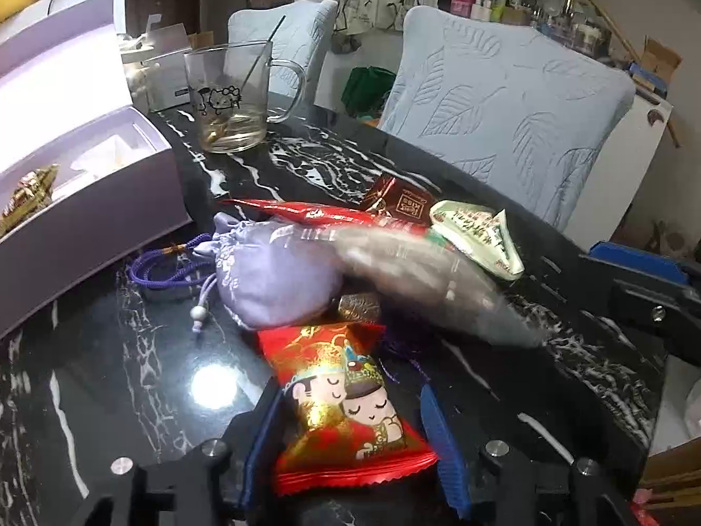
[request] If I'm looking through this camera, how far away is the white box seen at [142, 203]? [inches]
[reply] 6.4 in.
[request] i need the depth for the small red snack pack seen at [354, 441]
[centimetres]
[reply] Around 8.8 cm.
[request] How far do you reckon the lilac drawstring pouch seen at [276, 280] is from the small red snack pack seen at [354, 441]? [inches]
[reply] Estimated: 2.8 in.
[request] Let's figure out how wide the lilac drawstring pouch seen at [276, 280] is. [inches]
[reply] 1.9 in, roughly.
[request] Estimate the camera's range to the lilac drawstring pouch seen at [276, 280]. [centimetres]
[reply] About 12.8 cm.
